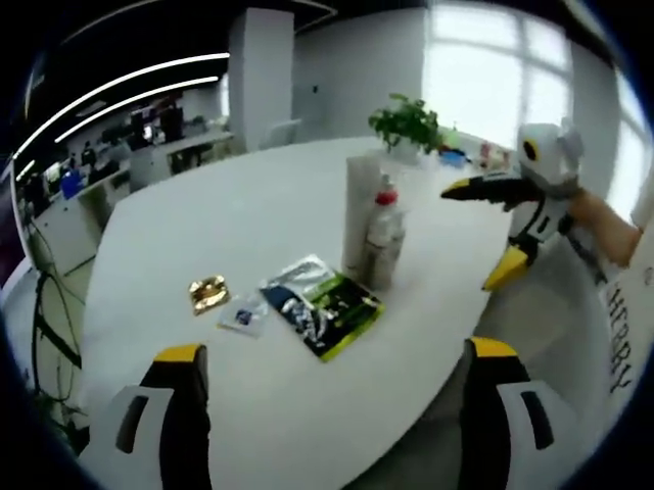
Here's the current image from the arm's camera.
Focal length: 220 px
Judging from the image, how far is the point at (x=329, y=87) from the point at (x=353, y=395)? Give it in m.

3.498

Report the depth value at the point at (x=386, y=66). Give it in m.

1.963

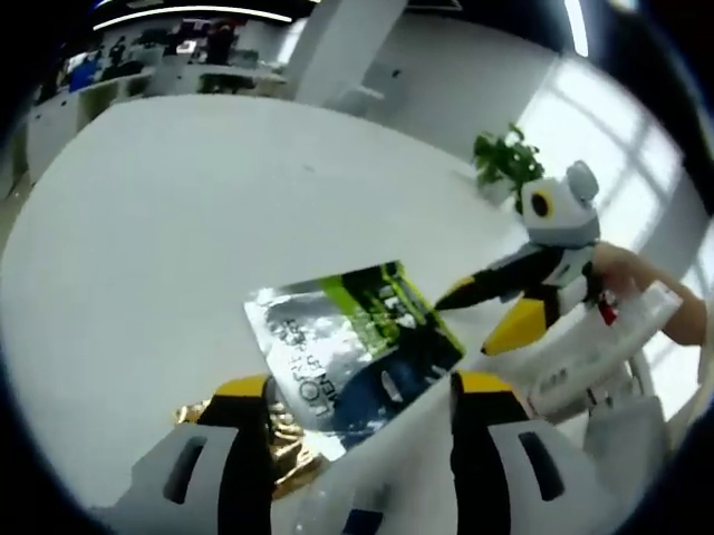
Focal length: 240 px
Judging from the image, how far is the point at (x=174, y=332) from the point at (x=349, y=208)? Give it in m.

0.234

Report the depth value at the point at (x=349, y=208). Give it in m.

0.287

